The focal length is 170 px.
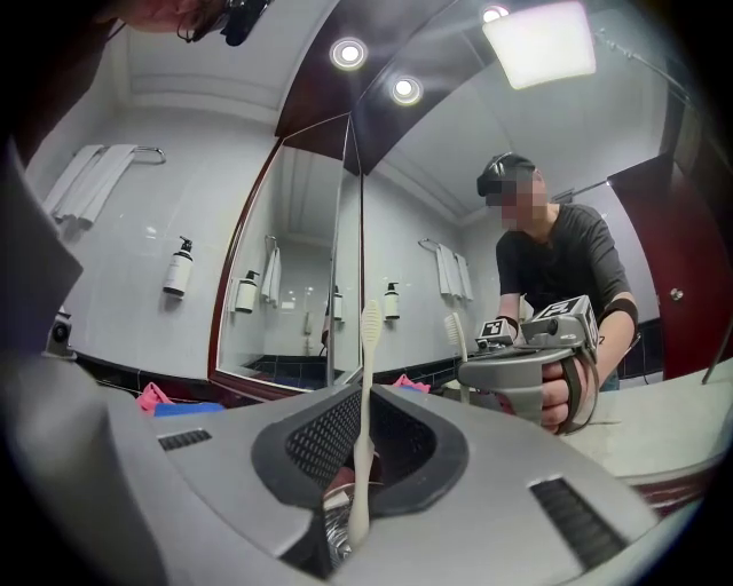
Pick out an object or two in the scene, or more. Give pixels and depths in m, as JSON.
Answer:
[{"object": "toothbrush", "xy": [364, 389], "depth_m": 0.105}]

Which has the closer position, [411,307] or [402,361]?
[402,361]

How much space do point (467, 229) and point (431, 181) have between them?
25.70 inches

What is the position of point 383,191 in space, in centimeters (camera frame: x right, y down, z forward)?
(9.4, -67.5, 99.7)

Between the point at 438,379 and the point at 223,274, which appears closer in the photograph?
the point at 223,274

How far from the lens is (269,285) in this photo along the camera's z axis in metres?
1.071

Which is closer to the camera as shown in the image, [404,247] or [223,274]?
[223,274]

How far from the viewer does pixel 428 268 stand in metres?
1.074

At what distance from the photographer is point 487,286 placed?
4.307 feet

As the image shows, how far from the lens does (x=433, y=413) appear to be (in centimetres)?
6.8

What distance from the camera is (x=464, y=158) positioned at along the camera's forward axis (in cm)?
92.7

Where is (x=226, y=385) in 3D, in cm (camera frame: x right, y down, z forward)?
(-35.6, 22.0, 33.3)

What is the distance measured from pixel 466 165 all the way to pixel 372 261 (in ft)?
3.526

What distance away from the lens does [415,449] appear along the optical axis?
6.3cm

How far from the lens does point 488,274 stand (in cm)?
132.0

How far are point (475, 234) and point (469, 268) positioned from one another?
0.354 metres

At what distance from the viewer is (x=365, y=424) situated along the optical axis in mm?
102

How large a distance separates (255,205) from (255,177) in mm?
157
